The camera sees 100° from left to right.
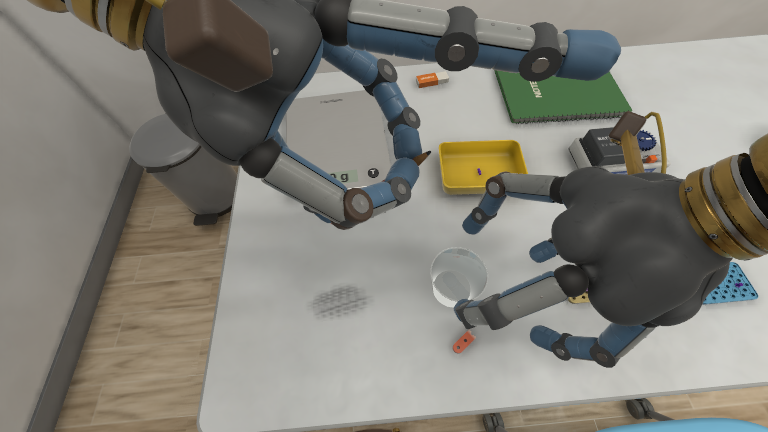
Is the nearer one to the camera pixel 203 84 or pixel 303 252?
pixel 203 84

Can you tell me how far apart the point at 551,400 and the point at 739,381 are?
0.721ft

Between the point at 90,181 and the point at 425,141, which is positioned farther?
the point at 90,181

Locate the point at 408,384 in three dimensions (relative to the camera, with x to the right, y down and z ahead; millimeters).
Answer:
(29, 200, 386)

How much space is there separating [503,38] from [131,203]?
1.725 meters

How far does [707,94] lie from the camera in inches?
23.61

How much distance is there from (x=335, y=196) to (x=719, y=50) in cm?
90.8

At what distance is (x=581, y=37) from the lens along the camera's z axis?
0.152 metres

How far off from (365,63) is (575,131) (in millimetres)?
475

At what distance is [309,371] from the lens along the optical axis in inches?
15.62

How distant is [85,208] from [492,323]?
5.051ft

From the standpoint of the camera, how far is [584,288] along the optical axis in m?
0.228

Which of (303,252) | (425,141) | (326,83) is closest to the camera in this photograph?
(303,252)

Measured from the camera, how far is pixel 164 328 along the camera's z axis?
1.165 meters

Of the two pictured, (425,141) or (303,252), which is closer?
(303,252)

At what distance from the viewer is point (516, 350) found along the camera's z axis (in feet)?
1.313

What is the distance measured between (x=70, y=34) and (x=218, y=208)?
71.7 cm

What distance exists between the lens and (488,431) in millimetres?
948

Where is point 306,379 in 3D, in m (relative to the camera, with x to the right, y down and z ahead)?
(-0.094, 0.197, 0.393)

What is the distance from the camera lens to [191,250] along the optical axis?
1.311 meters

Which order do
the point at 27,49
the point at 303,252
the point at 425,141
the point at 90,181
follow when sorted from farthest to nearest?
the point at 90,181
the point at 27,49
the point at 425,141
the point at 303,252

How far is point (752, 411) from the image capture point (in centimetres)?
98.4

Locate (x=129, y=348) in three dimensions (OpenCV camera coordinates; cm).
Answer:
(-88.9, 46.3, 113.5)
